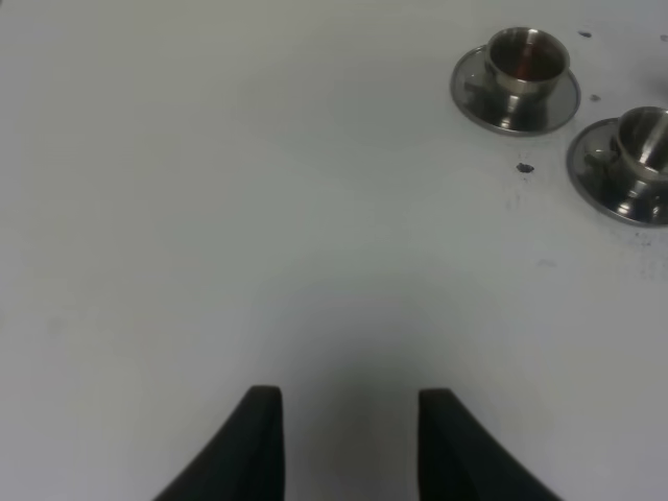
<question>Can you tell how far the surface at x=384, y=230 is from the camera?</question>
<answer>43 centimetres</answer>
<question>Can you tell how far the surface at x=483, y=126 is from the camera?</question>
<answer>49 centimetres</answer>
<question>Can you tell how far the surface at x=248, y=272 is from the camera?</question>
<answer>41 centimetres</answer>
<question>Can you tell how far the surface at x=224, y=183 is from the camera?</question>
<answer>45 centimetres</answer>
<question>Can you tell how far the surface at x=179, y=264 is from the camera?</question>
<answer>41 centimetres</answer>
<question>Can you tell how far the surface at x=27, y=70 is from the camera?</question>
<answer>49 centimetres</answer>
